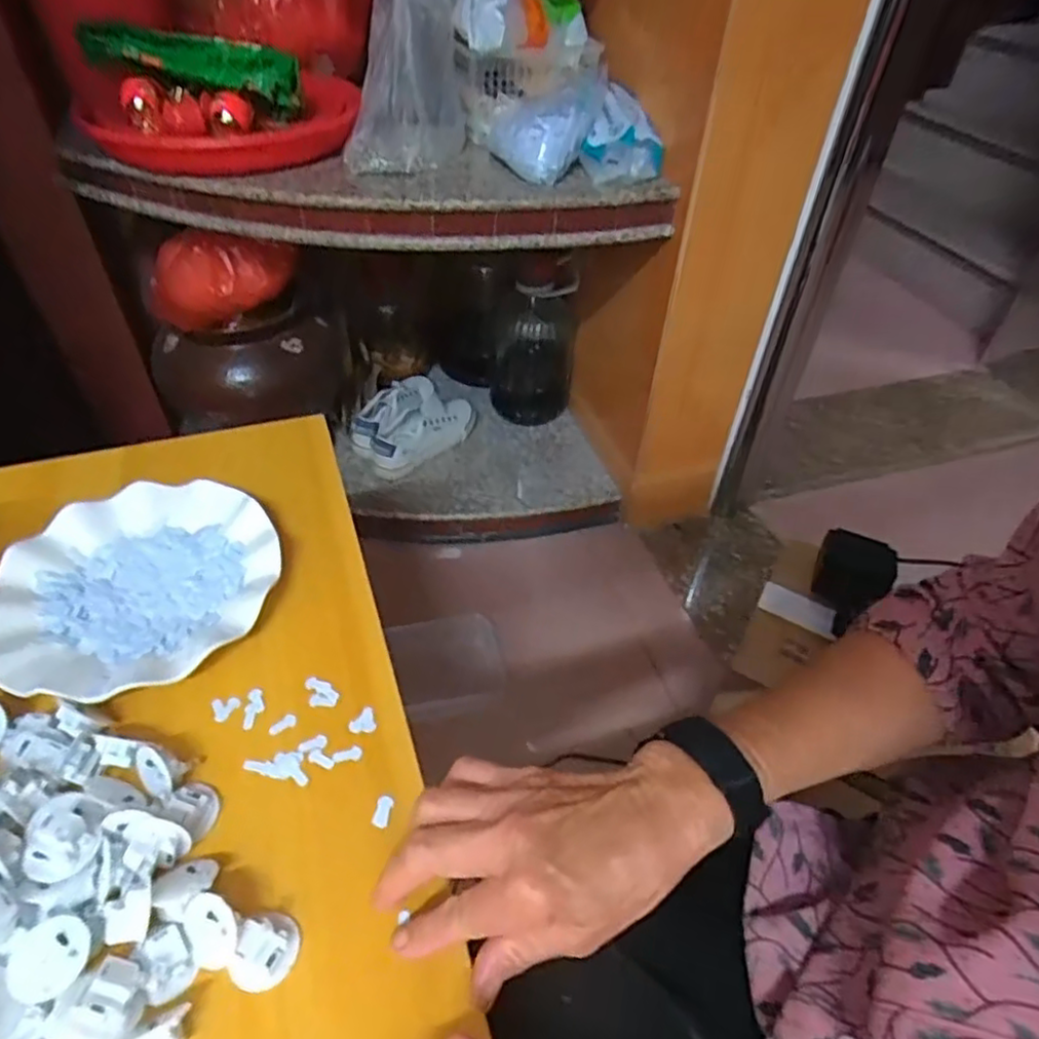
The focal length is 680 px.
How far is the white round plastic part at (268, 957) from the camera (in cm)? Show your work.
Edges: (262, 912), (262, 993)
True span ≈ 3.8 cm
Span in the image = 993 - 912 = 81 px
Distance from the camera = focal length × true span / span in the image = 680 × 3.8 / 81 = 31.9 cm
